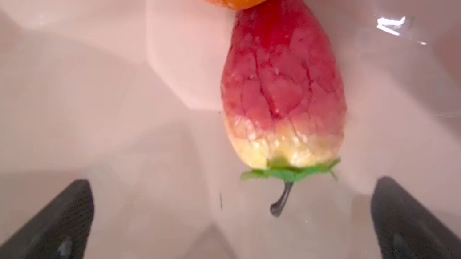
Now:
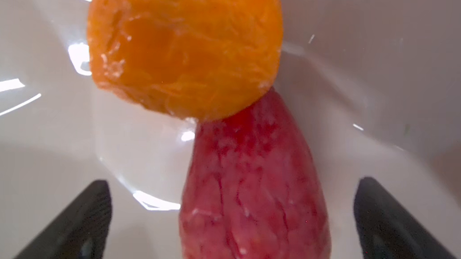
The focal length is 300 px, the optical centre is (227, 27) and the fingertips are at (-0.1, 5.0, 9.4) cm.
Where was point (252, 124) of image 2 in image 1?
[281, 12]
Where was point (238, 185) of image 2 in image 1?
[270, 53]
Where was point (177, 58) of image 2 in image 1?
out of view
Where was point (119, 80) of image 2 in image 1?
out of view
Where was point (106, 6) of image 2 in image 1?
out of view
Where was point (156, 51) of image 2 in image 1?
out of view
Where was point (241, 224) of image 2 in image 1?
[273, 79]
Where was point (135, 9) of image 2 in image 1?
out of view
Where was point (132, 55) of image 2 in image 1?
out of view
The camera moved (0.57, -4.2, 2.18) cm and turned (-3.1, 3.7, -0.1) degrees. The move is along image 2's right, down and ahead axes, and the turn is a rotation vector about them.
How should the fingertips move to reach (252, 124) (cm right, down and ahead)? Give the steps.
In image 1: (281, 12)
Lens distortion: small
Corrected for the turn = (281, 12) rotated by (3.1, -3.7, 0.1) degrees = (261, -4)
Disparity in y = -4 − 124 = -128 px
Pixels from centre = -4 − 27 = -31 px
Depth = (focal length × move down − pixels from centre × move ahead) ÷ disparity = (300 × (-4.2) − (-31) × 2.18) ÷ (-128) = (-1260 − (-67.58)) ÷ (-128) = -1192.42 ÷ (-128) = 9.3 cm
Right of the camera ≈ 0.8 cm
Down from the camera ≈ 2.8 cm
Offset = (right, down, depth) − fingertips = (0.8, 2.8, 9.3) − (-0.1, 5.0, 9.4) = (0.9, -2.2, -0.1) cm
Between the fingers? no
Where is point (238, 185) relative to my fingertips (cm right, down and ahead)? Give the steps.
In image 1: (270, 53)
Lens distortion: small
Corrected for the turn = (270, 53) rotated by (3.1, -3.7, 0.1) degrees = (250, 37)
Disparity in y = 37 − 185 = -148 px
Pixels from centre = 37 − 27 = 10 px
Depth = (focal length × move down − pixels from centre × move ahead) ÷ disparity = (300 × (-4.2) − 10 × 2.18) ÷ (-148) = (-1260 − 21.8) ÷ (-148) = -1281.8 ÷ (-148) = 8.7 cm
Right of the camera ≈ 0.3 cm
Down from the camera ≈ 4.3 cm
Offset = (right, down, depth) − fingertips = (0.3, 4.3, 8.7) − (-0.1, 5.0, 9.4) = (0.4, -0.7, -0.7) cm
Between the fingers? maybe
